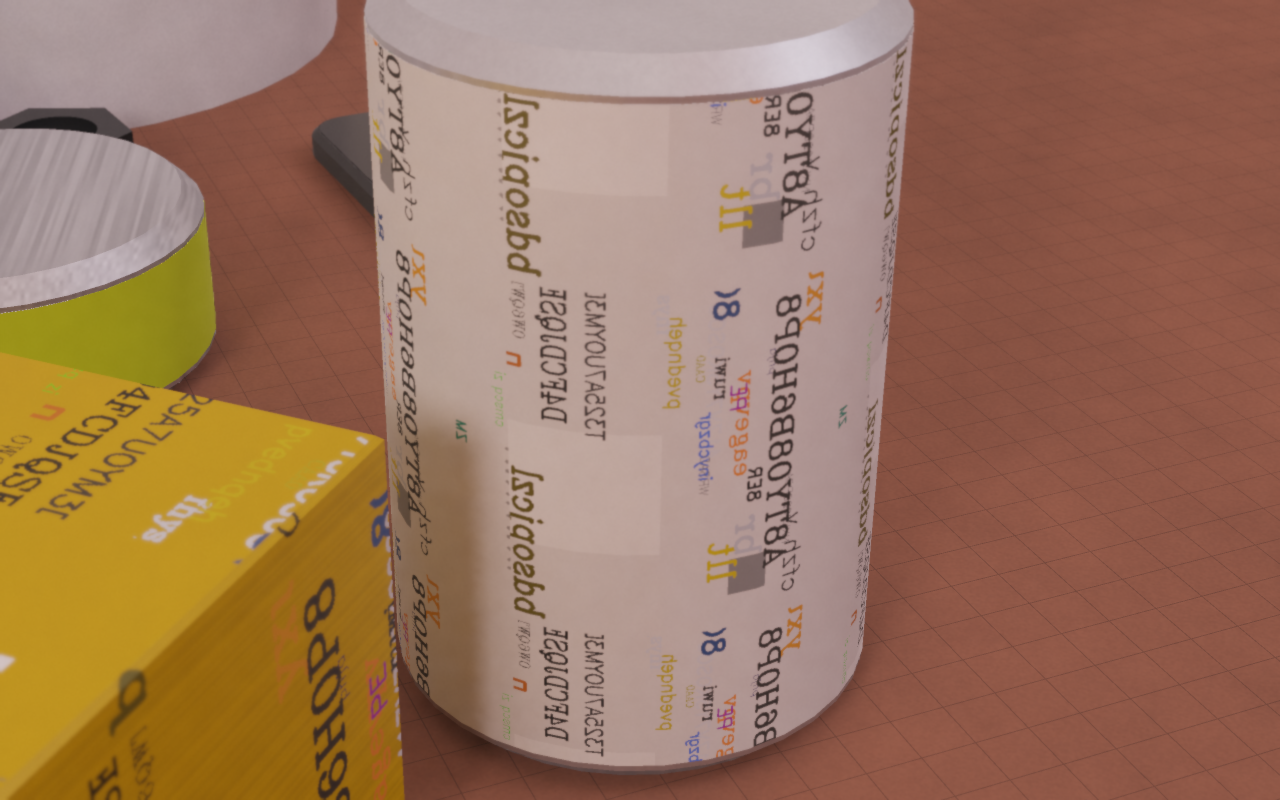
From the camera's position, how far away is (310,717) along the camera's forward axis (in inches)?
9.08

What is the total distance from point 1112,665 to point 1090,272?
5.96 inches

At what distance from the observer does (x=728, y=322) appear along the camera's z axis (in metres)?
0.251

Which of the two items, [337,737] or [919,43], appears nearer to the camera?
[337,737]

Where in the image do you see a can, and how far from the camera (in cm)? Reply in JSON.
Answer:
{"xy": [634, 360], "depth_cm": 25.2}

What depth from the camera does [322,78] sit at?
55.2cm

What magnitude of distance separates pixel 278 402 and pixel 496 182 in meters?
0.154

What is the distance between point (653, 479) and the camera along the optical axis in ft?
0.854

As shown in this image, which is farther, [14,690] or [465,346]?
[465,346]

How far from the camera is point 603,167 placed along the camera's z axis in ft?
0.785

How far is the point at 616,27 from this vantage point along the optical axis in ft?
0.803

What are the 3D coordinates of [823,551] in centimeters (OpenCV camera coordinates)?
(2.6, 2.1, 27.9)

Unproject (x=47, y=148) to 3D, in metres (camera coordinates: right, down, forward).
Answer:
(-0.123, -0.052, 0.409)

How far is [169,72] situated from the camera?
51.6 cm

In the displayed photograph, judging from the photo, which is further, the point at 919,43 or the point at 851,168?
the point at 919,43

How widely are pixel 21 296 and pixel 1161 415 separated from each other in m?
0.217

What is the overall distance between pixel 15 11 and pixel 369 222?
109 mm

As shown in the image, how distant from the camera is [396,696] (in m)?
0.252
